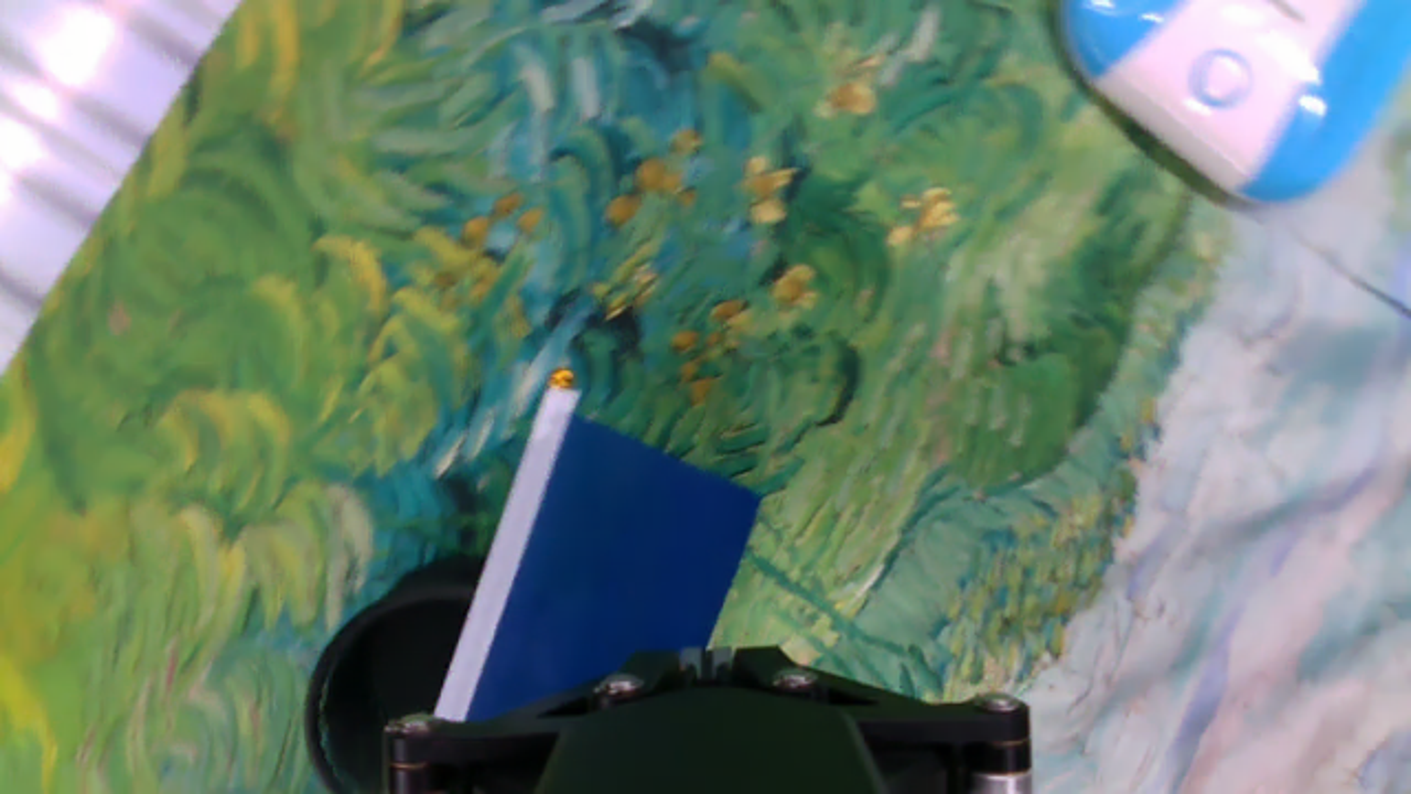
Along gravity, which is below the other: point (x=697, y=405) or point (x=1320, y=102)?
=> Point (x=697, y=405).
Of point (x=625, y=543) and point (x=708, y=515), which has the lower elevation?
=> Point (x=708, y=515).
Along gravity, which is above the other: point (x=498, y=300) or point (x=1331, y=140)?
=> Point (x=1331, y=140).
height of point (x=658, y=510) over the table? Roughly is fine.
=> 6 centimetres.
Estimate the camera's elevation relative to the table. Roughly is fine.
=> 45 centimetres.
